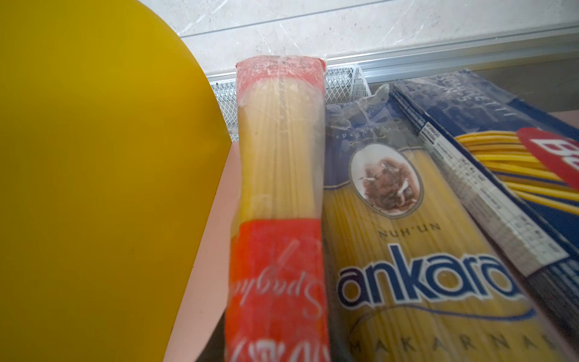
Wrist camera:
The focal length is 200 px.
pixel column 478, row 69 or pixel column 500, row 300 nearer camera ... Pixel column 500, row 300
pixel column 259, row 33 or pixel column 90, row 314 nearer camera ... Pixel column 90, row 314
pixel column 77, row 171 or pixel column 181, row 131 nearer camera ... Pixel column 77, row 171
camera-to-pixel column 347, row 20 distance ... 26cm
